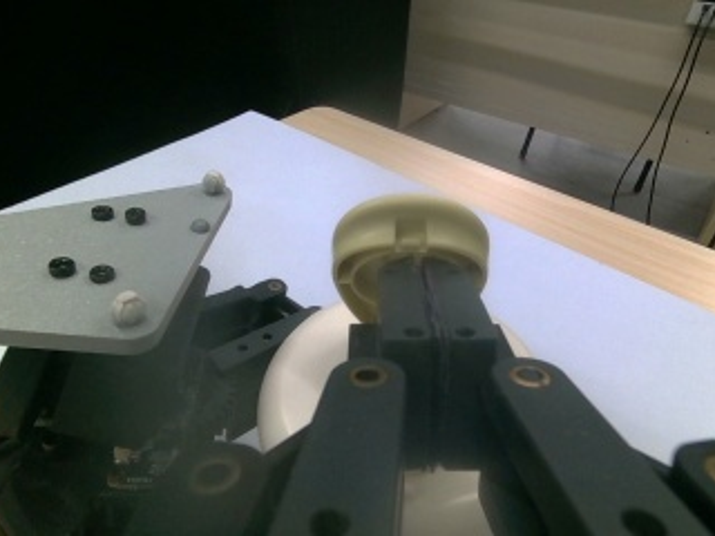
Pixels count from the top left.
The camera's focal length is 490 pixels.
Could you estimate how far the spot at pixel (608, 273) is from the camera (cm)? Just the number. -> 32.3
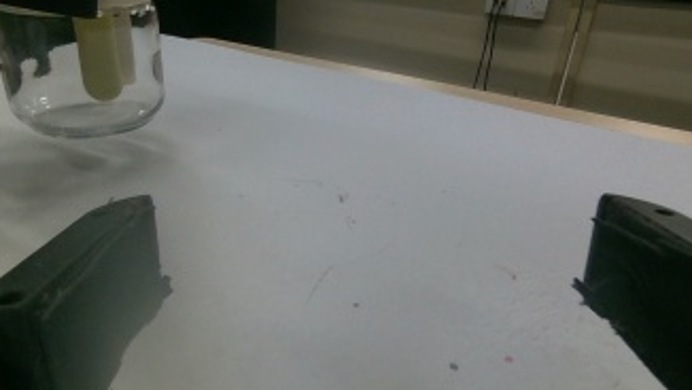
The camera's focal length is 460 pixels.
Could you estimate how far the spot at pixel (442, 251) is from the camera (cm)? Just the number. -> 23.3
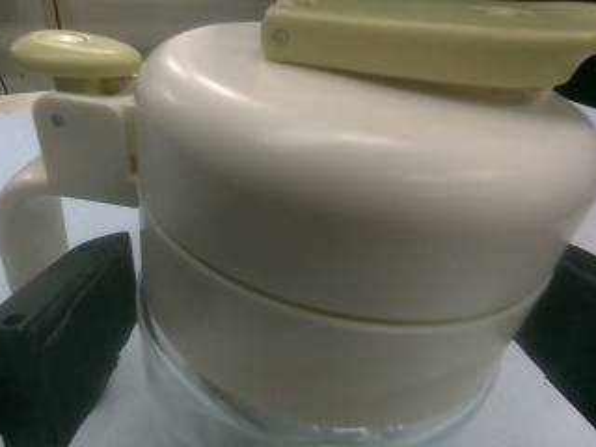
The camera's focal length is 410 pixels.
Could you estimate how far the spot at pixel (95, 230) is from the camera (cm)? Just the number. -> 19.9
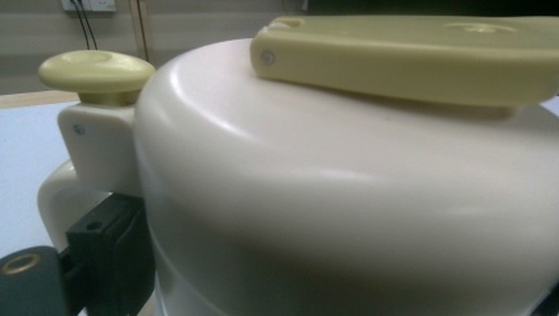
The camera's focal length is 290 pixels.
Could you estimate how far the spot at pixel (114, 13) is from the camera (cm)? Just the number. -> 114.9
